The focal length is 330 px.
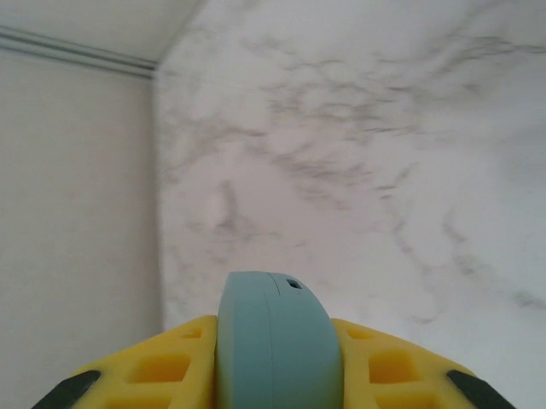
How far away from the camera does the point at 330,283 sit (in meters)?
0.289

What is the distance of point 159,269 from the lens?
737 mm

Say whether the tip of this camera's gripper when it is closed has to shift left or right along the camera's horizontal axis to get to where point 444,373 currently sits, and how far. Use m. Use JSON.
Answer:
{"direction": "right", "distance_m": 0.031}

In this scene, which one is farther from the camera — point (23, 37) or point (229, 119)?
point (23, 37)

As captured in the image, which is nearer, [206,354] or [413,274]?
[206,354]

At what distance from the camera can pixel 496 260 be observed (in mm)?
183

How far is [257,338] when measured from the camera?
0.072 m

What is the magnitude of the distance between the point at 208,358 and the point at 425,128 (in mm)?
202

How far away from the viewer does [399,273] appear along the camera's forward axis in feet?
0.766

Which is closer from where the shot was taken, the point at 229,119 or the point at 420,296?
the point at 420,296

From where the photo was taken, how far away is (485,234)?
18.7 cm

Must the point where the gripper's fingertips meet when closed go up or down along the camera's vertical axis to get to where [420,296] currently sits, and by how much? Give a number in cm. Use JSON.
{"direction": "down", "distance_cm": 2.6}

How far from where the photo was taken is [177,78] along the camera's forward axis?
0.592 m

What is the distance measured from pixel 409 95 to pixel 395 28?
0.050 m

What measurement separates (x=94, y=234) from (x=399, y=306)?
0.629m

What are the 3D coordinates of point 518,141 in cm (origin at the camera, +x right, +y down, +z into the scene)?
(12.8, -3.3, 17.4)

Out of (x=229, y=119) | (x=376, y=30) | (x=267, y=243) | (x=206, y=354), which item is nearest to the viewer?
(x=206, y=354)

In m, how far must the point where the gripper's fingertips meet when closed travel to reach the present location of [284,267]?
0.251

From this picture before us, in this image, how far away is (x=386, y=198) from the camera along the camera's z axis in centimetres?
24.2

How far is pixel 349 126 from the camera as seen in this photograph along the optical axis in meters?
0.269

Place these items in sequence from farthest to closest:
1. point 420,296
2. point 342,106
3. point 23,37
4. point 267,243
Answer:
point 23,37 > point 267,243 > point 342,106 > point 420,296

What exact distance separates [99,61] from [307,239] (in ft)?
2.100

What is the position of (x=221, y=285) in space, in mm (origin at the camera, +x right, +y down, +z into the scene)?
(-73, 113, 461)

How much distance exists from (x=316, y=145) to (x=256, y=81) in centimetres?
13.2

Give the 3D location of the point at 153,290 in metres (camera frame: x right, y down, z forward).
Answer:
(-0.263, 0.188, 0.727)

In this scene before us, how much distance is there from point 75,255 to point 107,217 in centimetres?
9.4

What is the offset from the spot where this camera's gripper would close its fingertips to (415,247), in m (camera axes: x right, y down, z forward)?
(0.093, -0.007, 0.130)
